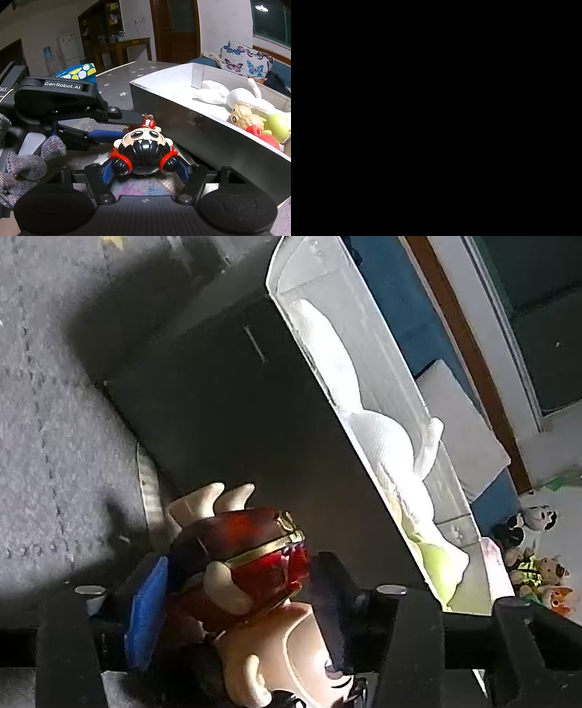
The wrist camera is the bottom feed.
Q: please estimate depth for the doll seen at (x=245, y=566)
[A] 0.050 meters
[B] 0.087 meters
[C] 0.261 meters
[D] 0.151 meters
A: [D] 0.151 meters
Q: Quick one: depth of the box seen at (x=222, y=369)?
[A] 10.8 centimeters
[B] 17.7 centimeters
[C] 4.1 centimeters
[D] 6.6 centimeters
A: [B] 17.7 centimeters
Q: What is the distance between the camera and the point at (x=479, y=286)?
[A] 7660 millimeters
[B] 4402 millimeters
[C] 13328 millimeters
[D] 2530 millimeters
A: [D] 2530 millimeters
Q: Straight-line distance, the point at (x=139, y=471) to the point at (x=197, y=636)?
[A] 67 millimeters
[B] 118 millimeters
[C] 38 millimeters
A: [A] 67 millimeters
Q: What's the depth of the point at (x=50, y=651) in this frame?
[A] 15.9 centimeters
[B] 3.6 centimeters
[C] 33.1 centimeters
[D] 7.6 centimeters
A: [D] 7.6 centimeters
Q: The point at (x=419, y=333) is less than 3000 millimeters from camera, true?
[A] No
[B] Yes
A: [B] Yes
